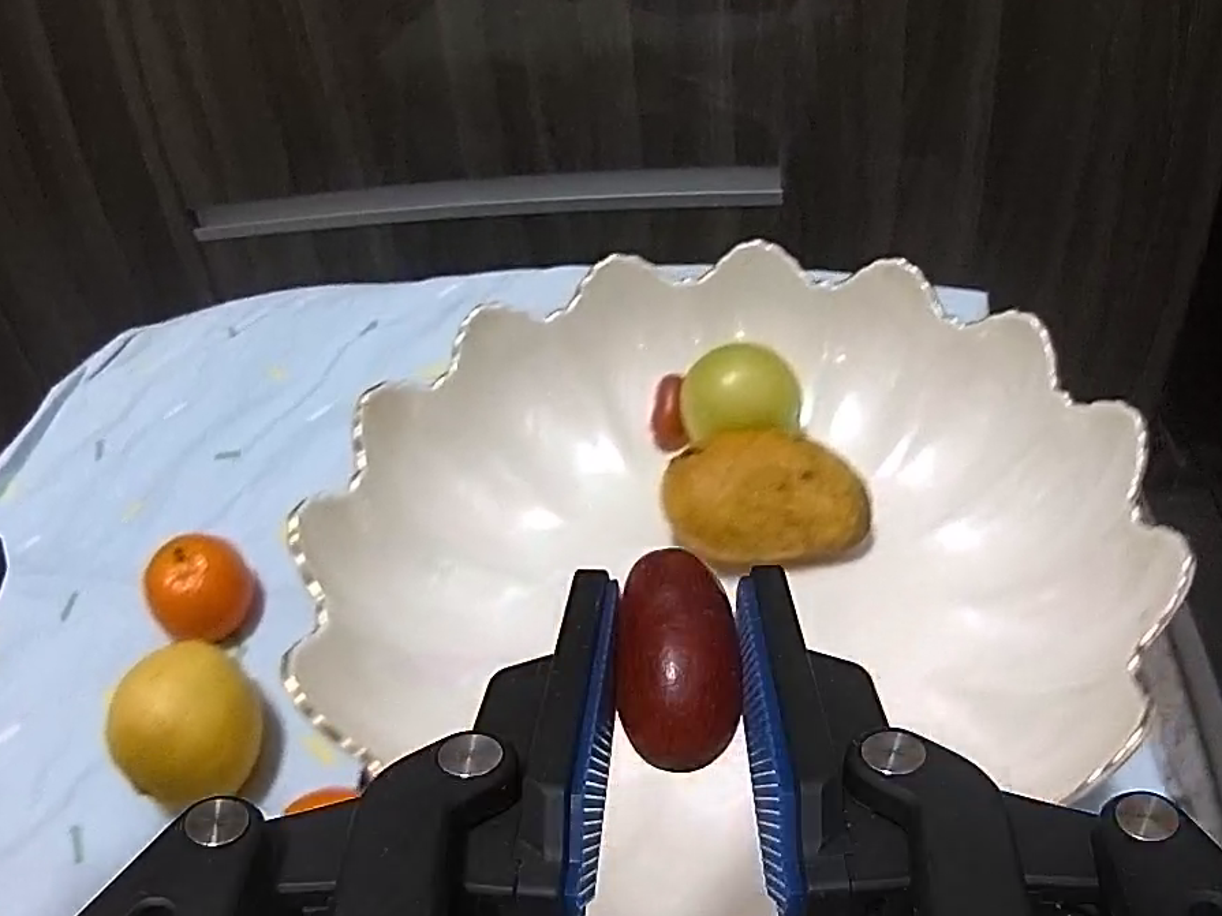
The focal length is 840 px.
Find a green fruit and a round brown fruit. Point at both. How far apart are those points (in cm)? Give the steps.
Green fruit: at (742, 384), depth ≈ 32.8 cm
Round brown fruit: at (680, 692), depth ≈ 10.1 cm
Difference across the image ≈ 4.4 cm
Depth difference = 32.8 − 10.1 = 22.7 cm
Straight-line distance = √(difference across the image² + depth difference²) = √(4.4² + 22.7²) = 23.1 cm
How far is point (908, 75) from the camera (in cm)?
64.3
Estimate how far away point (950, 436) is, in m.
0.323
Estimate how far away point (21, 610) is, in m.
0.298
